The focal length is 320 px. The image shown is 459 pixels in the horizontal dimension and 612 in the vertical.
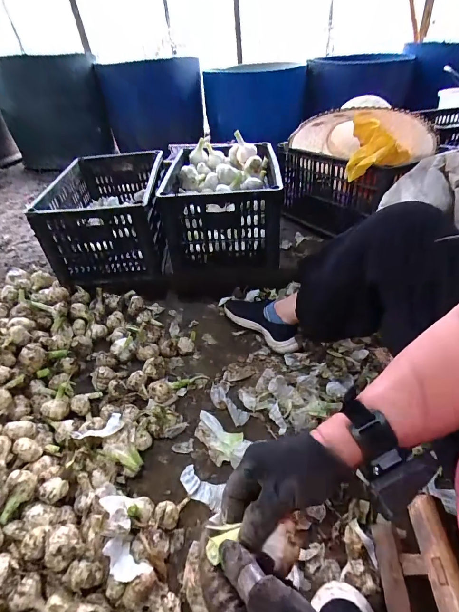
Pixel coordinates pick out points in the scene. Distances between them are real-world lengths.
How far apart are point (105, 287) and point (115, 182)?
0.431 meters

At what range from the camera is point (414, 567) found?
44.7 centimetres

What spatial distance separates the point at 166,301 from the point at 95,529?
61.0 centimetres

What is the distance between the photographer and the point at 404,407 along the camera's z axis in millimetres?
316

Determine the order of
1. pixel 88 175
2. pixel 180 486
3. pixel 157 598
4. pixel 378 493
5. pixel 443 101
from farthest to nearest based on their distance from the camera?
1. pixel 443 101
2. pixel 88 175
3. pixel 180 486
4. pixel 157 598
5. pixel 378 493

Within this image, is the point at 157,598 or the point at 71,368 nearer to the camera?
the point at 157,598

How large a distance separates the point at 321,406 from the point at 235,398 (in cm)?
17.9

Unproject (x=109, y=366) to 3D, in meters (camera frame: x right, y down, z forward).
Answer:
(-0.271, 0.135, 0.726)

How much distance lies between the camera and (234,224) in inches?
31.42

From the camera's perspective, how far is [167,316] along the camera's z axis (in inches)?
36.04

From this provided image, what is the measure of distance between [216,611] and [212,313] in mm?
718

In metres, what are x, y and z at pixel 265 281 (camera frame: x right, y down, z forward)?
(0.106, -0.071, 0.939)

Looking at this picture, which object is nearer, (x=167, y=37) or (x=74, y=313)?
(x=74, y=313)

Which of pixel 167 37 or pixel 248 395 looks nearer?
pixel 248 395

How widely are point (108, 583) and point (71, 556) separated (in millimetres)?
64

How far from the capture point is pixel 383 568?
46.8 cm

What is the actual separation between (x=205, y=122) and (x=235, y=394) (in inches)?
78.35

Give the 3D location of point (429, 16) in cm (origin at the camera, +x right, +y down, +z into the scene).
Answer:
(100.7, -146.0, 162.3)

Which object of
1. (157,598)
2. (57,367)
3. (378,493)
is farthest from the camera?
(57,367)

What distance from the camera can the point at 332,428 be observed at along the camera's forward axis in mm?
323

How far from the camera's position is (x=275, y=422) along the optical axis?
65.2 centimetres

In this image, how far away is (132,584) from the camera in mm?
428

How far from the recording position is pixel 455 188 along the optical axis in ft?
2.315
